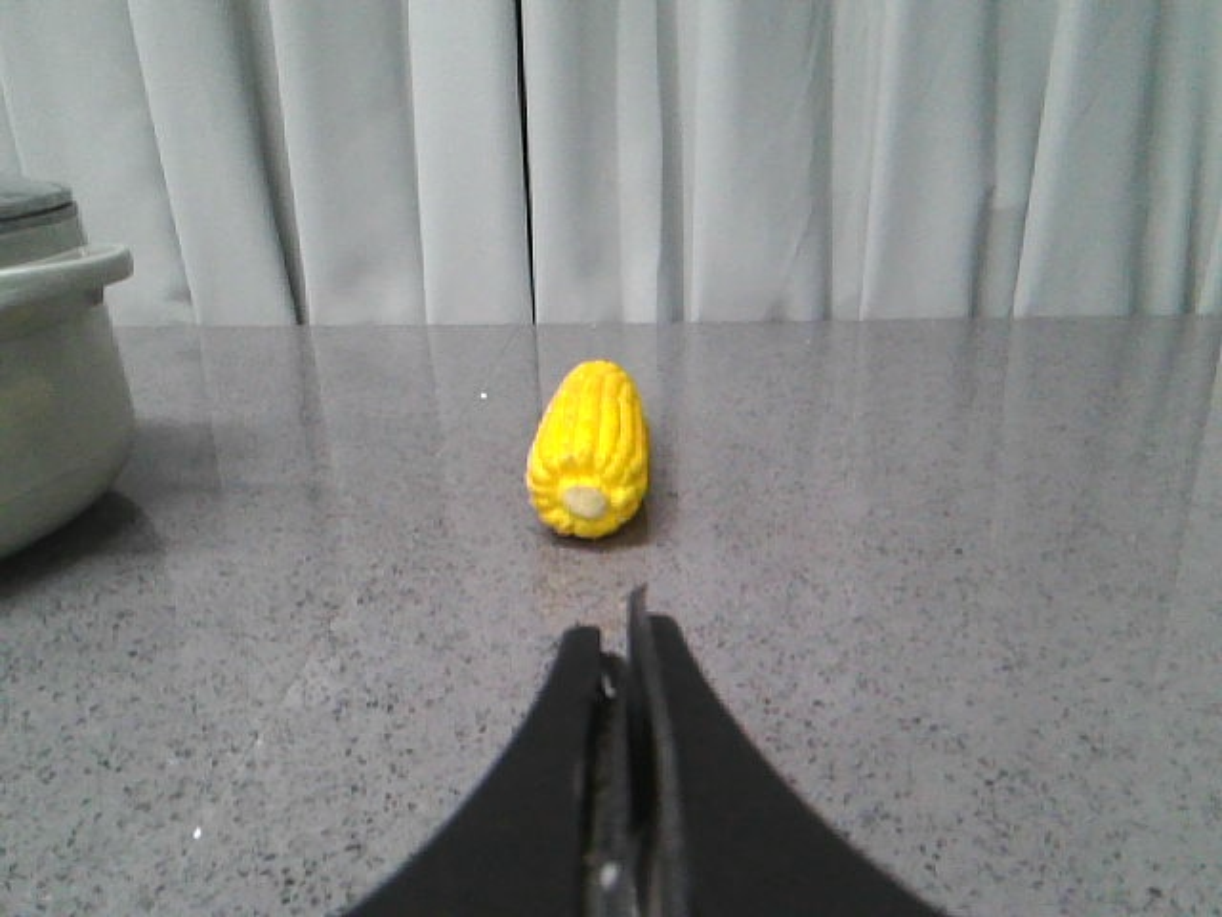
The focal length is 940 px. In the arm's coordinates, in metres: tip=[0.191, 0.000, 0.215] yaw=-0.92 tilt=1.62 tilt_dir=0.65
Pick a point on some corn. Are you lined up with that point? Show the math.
Corn: at (587, 467)
Spot straight below the gripper: below the image
Offset right in the image ≈ -0.016 m
Offset up in the image ≈ 0.255 m
Image right, in the arm's axes = (cos(yaw), sin(yaw)) = (cos(-0.92), sin(-0.92)) = (0.606, -0.796)
Image up, in the arm's axes = (-sin(yaw), cos(yaw)) = (0.796, 0.606)
Move = offset right · image right + offset up · image up = -0.016 · (0.606, -0.796) + 0.255 · (0.796, 0.606) = (0.193, 0.167) m
Goal = tip + move = (0.191, 0.000) + (0.193, 0.167) = (0.384, 0.167) m
Distance to move = √(0.193² + 0.167²) = 0.255 m
Lined up (within 0.02 m)? 0.255 ≥ 0.02, so no
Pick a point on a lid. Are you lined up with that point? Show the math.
Lid: at (58, 195)
Spot straight below the gripper: below the image
Offset right in the image ≈ -0.226 m
Offset up in the image ≈ 0.299 m
Image right, in the arm's axes = (cos(yaw), sin(yaw)) = (cos(-0.92), sin(-0.92)) = (0.606, -0.796)
Image up, in the arm's axes = (-sin(yaw), cos(yaw)) = (0.796, 0.606)
Move = offset right · image right + offset up · image up = -0.226 · (0.606, -0.796) + 0.299 · (0.796, 0.606) = (0.101, 0.361) m
Goal = tip + move = (0.191, 0.000) + (0.101, 0.361) = (0.292, 0.361) m
Distance to move = √(0.101² + 0.361²) = 0.375 m
Lined up (within 0.02 m)? 0.375 ≥ 0.02, so no
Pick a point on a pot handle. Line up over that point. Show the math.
Pot handle: at (83, 268)
Spot straight below the gripper: below the image
Offset right in the image ≈ -0.191 m
Offset up in the image ≈ 0.244 m
Image right, in the arm's axes = (cos(yaw), sin(yaw)) = (cos(-0.92), sin(-0.92)) = (0.606, -0.796)
Image up, in the arm's axes = (-sin(yaw), cos(yaw)) = (0.796, 0.606)
Move = offset right · image right + offset up · image up = -0.191 · (0.606, -0.796) + 0.244 · (0.796, 0.606) = (0.078, 0.300) m
Goal = tip + move = (0.191, 0.000) + (0.078, 0.300) = (0.269, 0.300) m
Distance to move = √(0.078² + 0.300²) = 0.310 m
Lined up to begin with (within 0.02 m)? 0.310 ≥ 0.02, so no
